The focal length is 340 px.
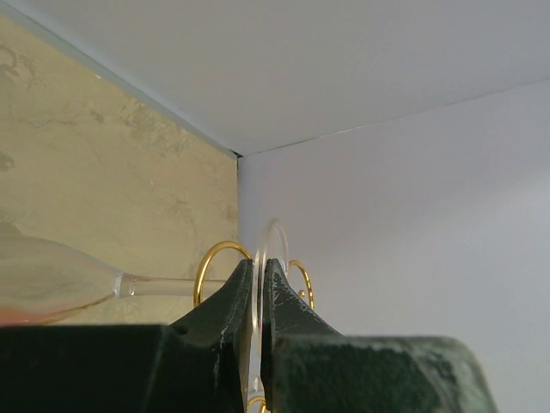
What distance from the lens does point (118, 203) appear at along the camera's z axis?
51.9cm

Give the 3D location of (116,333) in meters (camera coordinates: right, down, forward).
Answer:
(-0.016, 0.012, 0.032)

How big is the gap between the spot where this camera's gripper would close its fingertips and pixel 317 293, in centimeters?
65.1

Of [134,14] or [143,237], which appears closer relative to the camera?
[134,14]

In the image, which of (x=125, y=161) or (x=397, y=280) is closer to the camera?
(x=125, y=161)

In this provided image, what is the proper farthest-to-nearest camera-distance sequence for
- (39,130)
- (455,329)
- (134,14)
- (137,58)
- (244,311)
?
1. (455,329)
2. (137,58)
3. (134,14)
4. (39,130)
5. (244,311)

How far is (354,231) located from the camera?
761mm

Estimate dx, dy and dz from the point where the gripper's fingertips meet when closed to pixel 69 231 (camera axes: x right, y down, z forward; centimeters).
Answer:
(-27.1, 0.5, 29.2)

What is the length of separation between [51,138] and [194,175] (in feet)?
0.978

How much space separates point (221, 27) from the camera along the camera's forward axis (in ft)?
1.606

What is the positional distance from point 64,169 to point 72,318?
0.651ft

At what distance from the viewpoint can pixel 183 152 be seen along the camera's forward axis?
2.244 feet

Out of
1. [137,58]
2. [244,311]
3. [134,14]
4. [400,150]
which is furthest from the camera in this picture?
[400,150]

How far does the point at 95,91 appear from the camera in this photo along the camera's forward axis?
0.513 metres

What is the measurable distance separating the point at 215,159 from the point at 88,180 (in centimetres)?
34.2

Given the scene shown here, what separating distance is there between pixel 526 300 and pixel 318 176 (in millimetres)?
486

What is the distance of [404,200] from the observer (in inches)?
28.68

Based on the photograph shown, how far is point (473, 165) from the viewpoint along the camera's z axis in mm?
683

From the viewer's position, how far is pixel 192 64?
0.563m

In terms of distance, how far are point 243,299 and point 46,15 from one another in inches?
21.76

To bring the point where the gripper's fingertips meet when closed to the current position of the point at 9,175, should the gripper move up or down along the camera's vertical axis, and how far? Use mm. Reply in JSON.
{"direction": "up", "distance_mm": 65}

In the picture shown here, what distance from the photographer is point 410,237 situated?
0.710 meters

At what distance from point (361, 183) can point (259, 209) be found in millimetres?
268

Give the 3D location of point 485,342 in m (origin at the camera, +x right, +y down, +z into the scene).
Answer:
(0.389, 0.251, 0.622)

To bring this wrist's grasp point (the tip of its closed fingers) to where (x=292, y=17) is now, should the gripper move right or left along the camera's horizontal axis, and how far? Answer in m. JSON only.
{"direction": "right", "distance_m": 0.027}

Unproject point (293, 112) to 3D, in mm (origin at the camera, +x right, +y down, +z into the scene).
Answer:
(31, -210, 724)

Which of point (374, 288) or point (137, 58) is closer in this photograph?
point (137, 58)
